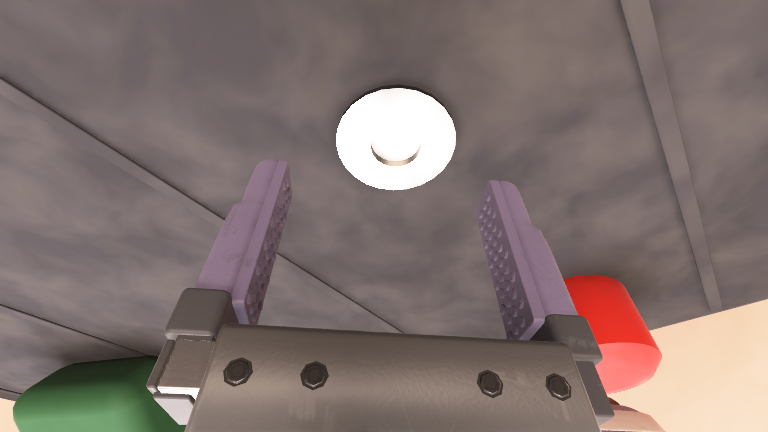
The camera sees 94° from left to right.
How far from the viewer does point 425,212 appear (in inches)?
7.49

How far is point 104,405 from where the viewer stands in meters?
0.266

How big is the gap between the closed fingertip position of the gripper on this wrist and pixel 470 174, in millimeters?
59

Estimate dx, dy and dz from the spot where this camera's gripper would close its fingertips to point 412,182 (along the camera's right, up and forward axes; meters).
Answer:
(0.012, 0.006, 0.041)

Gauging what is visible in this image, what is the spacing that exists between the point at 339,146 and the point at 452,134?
4.9cm

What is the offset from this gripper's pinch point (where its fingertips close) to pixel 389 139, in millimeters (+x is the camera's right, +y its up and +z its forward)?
(1, 24, 28)

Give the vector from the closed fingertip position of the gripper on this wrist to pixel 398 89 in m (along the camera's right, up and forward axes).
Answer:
(0.004, 0.039, 0.009)

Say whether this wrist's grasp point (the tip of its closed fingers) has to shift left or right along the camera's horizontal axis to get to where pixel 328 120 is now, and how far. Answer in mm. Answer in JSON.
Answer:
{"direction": "left", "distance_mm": 25}

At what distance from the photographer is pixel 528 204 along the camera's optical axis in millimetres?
186

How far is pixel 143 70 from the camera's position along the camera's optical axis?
0.137m

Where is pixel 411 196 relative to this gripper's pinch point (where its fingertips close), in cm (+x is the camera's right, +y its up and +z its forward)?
(1.2, 0.0, 5.2)

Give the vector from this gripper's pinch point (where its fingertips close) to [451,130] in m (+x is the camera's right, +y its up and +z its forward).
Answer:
(0.027, 0.026, 0.021)

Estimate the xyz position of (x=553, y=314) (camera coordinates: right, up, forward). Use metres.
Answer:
(0.041, -0.024, 0.088)

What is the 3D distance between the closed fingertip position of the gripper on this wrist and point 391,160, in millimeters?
40

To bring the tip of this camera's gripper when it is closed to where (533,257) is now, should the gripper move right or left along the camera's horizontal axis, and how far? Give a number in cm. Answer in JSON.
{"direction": "right", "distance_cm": 4.1}

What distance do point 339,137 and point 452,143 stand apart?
0.049 m

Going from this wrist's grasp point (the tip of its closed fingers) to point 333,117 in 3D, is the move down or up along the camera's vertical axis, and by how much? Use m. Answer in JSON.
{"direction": "up", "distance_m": 0.031}

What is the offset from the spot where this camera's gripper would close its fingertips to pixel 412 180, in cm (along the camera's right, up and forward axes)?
(1.2, 0.7, 4.0)

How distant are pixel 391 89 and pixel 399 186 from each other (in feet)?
0.161

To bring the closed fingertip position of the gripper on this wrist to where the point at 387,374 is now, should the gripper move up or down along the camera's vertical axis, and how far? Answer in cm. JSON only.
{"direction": "down", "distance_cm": 3.8}
